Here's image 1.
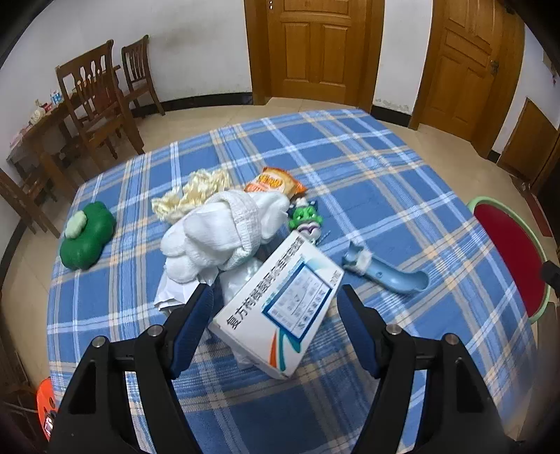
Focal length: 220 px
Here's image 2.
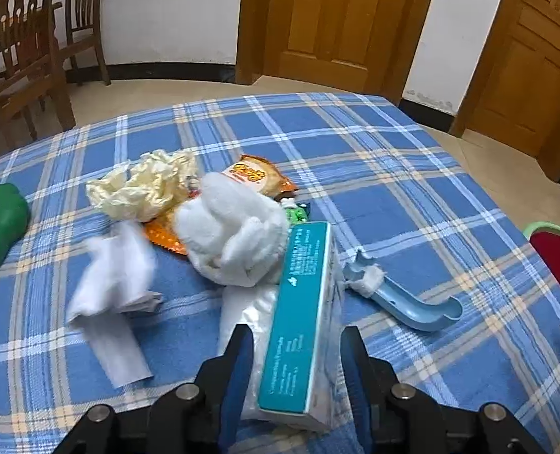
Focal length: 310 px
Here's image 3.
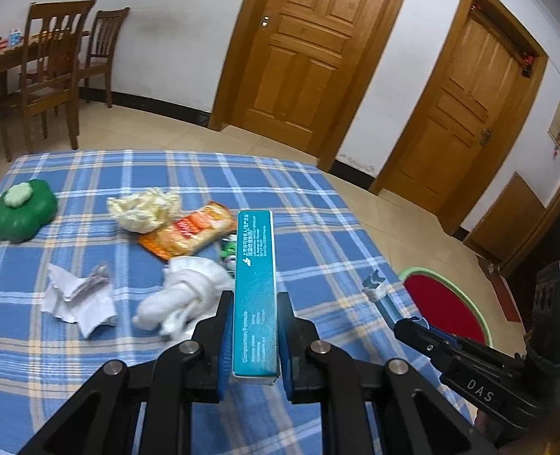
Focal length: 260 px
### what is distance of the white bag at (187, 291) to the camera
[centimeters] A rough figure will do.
17 centimetres

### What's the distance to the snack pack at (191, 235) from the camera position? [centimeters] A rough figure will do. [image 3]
24 centimetres

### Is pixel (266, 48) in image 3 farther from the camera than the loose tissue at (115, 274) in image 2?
Yes

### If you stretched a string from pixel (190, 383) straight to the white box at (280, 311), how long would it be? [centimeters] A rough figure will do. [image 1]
10 centimetres

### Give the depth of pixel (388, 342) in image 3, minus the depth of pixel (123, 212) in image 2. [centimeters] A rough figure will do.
7 centimetres

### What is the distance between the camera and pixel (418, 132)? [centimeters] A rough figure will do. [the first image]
139 centimetres

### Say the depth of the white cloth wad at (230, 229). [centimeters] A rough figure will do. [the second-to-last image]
12 centimetres

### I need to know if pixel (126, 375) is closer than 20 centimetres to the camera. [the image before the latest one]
Yes

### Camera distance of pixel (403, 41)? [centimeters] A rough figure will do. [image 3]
119 centimetres

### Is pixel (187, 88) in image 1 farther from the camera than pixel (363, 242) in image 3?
Yes

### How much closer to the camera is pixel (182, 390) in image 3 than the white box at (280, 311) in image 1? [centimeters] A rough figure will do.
6 centimetres

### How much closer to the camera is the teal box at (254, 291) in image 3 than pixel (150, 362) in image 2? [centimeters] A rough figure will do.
3 centimetres

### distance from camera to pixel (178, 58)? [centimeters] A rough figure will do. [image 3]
148 centimetres

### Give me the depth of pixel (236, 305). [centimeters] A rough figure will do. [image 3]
10 centimetres

